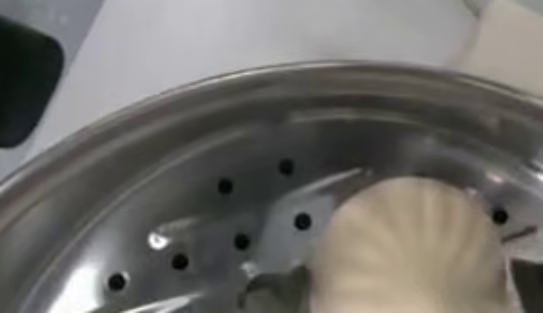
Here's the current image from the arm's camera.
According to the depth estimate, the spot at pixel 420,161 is 22.2 cm from the camera.
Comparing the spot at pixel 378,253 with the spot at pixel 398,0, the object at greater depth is the spot at pixel 398,0.
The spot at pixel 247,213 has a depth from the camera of 25.5 cm.
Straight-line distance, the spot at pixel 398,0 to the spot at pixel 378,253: 21.8 cm.
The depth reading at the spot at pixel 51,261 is 23.1 cm.
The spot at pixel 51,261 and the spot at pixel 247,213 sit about 7.2 cm from each other.
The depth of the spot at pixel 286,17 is 39.0 cm.
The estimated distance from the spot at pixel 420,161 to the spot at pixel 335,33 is 18.3 cm.
